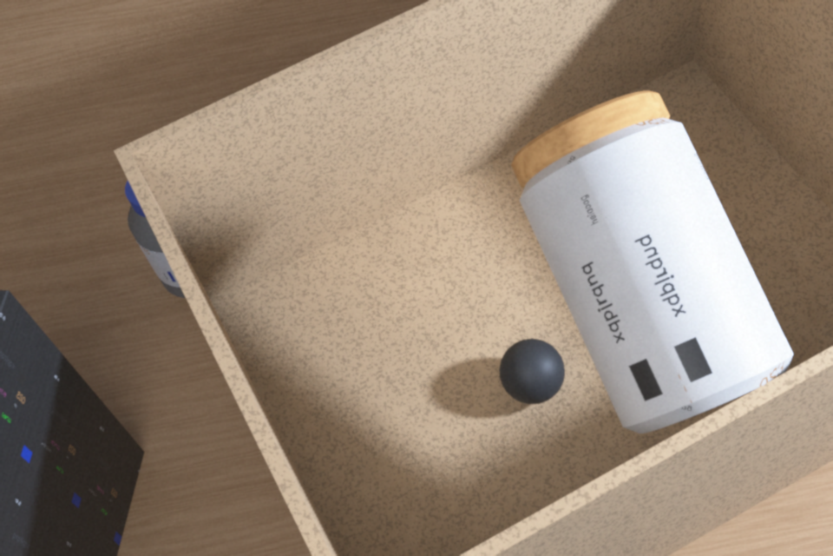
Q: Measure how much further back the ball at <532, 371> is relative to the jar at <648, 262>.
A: around 6.3 in
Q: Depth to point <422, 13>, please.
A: around 25.7 in
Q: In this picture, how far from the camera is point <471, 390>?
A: around 28.1 in
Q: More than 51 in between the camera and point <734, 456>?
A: no
